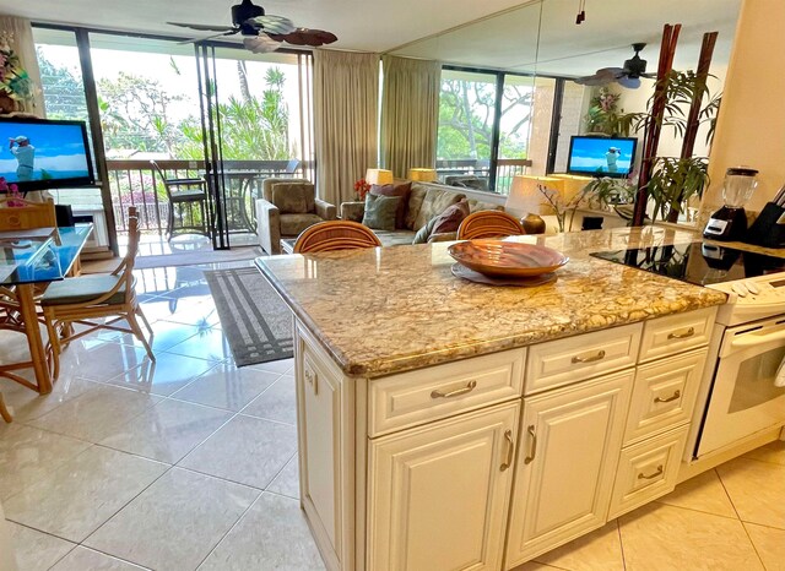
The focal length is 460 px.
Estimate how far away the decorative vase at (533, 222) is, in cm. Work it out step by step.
Opposite edges: (520, 223), (545, 223)
Real span ≈ 16.5 cm
Span in pixels = 545 - 520 = 25 px
Distance from the camera = focal length × real span / span in pixels = 460 × 16.5 / 25 = 303.6 cm
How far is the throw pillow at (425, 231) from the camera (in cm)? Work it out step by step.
Opposite edges: (436, 215), (419, 243)
Real span ≈ 26.7 cm
Span in pixels = √((436 - 419)² + (243 - 215)²) = 33 px
Distance from the camera = focal length × real span / span in pixels = 460 × 26.7 / 33 = 372.2 cm
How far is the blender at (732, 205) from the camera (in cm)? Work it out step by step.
Opposite edges: (738, 167), (723, 240)
Real span ≈ 38.9 cm
Span in pixels = √((738 - 723)² + (240 - 167)²) = 75 px
Distance from the camera = focal length × real span / span in pixels = 460 × 38.9 / 75 = 238.6 cm
